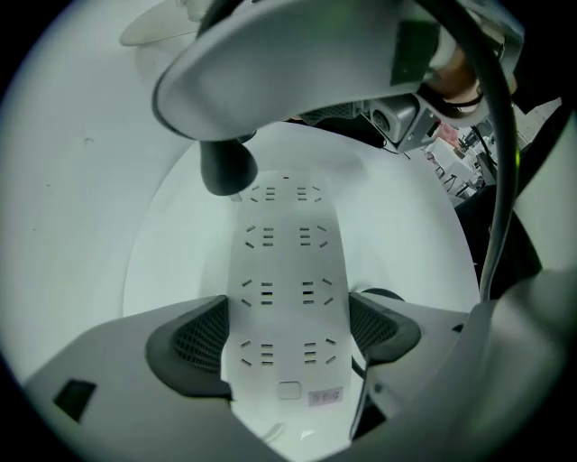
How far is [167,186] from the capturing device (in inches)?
6.21

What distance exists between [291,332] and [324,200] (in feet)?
0.345

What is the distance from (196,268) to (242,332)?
77 millimetres

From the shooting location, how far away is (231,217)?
139 millimetres

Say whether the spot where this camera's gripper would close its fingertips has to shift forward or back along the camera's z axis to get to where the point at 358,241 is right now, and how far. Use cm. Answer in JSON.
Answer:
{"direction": "forward", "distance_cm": 3.0}

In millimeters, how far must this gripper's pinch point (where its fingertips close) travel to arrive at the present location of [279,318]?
31

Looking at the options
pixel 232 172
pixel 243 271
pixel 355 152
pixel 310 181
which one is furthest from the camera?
pixel 355 152

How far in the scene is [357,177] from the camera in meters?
0.183

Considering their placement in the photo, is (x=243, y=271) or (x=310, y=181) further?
(x=310, y=181)

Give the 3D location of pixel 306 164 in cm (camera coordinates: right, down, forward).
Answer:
(2.5, -9.7, 18.6)

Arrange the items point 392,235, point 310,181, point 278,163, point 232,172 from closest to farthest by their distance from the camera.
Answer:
1. point 232,172
2. point 310,181
3. point 392,235
4. point 278,163

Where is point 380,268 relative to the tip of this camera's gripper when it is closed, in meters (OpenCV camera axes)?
(0.091, -0.013, 0.018)

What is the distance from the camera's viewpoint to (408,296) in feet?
0.378

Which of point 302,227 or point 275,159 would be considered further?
point 275,159

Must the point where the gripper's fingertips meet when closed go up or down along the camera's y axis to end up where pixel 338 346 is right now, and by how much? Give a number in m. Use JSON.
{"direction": "down", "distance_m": 0.022}

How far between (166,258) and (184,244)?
2.7 cm

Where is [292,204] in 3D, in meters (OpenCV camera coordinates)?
(0.003, -0.022, 0.107)

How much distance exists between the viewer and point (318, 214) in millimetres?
105

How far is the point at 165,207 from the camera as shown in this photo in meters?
0.142

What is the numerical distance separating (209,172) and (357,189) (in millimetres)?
180

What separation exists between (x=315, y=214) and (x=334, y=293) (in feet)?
0.209

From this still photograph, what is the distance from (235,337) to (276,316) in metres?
0.031

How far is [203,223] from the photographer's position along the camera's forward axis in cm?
13.6

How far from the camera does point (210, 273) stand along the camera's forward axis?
115 mm

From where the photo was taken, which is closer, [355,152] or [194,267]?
[194,267]

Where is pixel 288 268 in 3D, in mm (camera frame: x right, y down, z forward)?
(0, 26, 94)

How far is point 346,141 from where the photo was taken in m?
0.223
